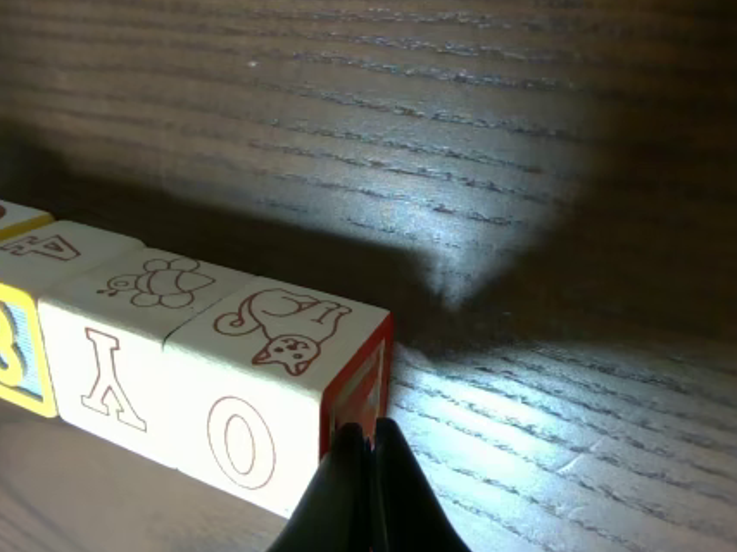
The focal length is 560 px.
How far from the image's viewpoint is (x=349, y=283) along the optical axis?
0.108 metres

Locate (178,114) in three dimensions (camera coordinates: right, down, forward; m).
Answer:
(-0.038, -0.032, 0.109)

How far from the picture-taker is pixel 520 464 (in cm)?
10.8

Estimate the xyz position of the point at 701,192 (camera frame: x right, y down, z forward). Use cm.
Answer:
(4.7, -1.2, 7.9)

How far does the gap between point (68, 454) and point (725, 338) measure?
0.591ft

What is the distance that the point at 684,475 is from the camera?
0.096m

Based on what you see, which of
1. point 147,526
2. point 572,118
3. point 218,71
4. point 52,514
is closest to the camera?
point 572,118

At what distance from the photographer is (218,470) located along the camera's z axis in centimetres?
9.7

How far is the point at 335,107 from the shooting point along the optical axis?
3.75 inches

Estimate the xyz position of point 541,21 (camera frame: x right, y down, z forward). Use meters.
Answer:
(0.024, -0.036, 0.078)

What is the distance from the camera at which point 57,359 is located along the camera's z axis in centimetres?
10.4

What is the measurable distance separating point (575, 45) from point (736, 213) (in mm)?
32

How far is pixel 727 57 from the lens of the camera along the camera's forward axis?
0.072m

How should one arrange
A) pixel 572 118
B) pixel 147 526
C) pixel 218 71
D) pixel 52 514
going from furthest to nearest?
1. pixel 52 514
2. pixel 147 526
3. pixel 218 71
4. pixel 572 118

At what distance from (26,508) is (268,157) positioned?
0.586 ft

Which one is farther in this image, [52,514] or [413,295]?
[52,514]

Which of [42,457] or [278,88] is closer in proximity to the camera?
[278,88]

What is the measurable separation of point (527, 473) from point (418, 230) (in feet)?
0.170

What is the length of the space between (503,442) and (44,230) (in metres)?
0.109

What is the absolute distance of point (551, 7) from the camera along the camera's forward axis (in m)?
0.077

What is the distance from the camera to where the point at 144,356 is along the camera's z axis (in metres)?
0.094

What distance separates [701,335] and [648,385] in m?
0.012

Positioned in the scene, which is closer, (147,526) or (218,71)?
(218,71)
